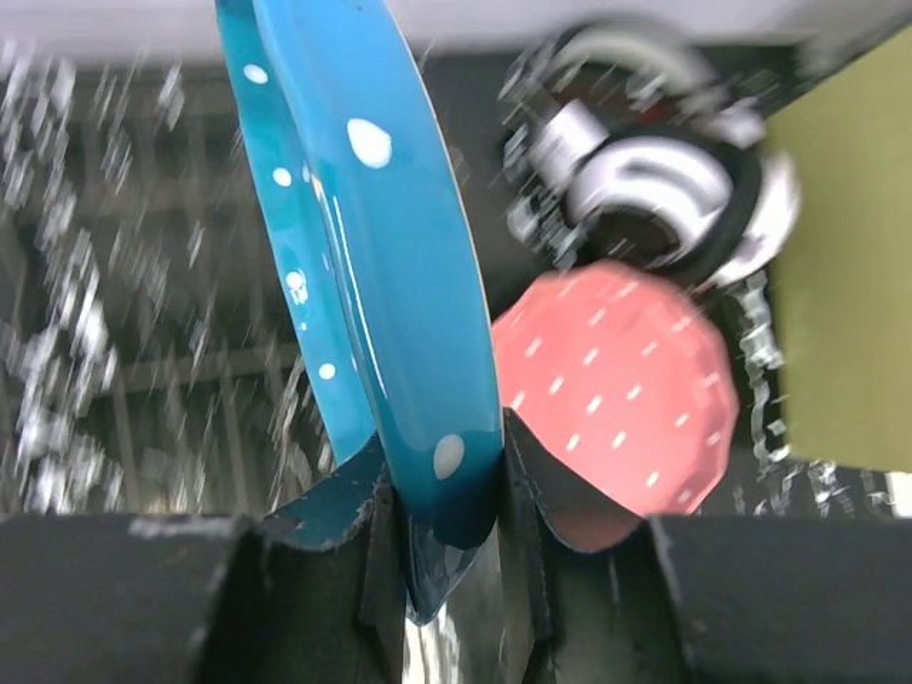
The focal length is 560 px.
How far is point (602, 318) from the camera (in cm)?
40.6
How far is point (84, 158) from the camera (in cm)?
35.8
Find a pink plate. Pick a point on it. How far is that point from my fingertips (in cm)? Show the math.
Where the fingertips would meet: at (455, 420), depth ~ 14.9 cm
Pink plate: at (613, 366), depth ~ 40.6 cm
Forward = object depth - fingertip depth = 40.6 - 14.9 = 25.7 cm
Right of the fingertips ~ 11.2 cm
Down from the fingertips ~ -0.6 cm
Straight-line distance = sqrt(forward**2 + right**2 + down**2) = sqrt(25.7**2 + 11.2**2 + (-0.6)**2) = 28.0 cm
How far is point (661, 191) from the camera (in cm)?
33.8
